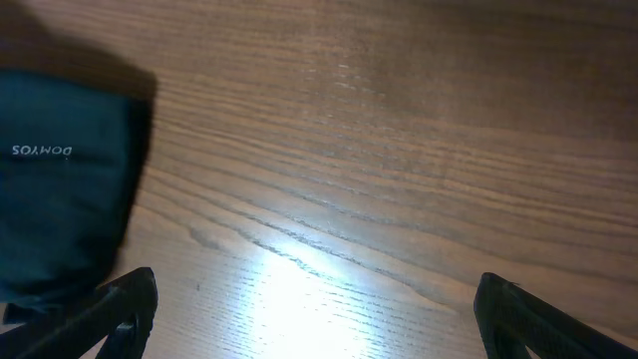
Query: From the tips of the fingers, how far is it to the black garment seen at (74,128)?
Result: Around 25.3cm to the black garment seen at (74,128).
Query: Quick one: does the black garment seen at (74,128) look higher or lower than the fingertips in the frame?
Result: The black garment seen at (74,128) is higher in the frame.
